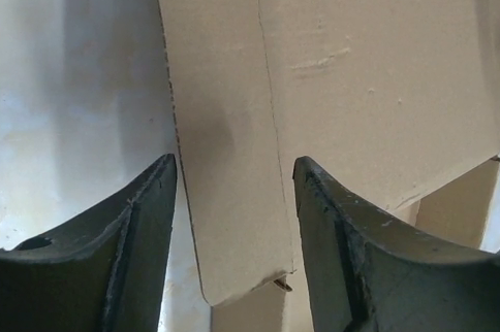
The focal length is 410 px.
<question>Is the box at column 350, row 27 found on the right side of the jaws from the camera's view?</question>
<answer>Yes.</answer>
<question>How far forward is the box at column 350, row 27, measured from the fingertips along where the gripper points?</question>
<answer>3.7 in.</answer>
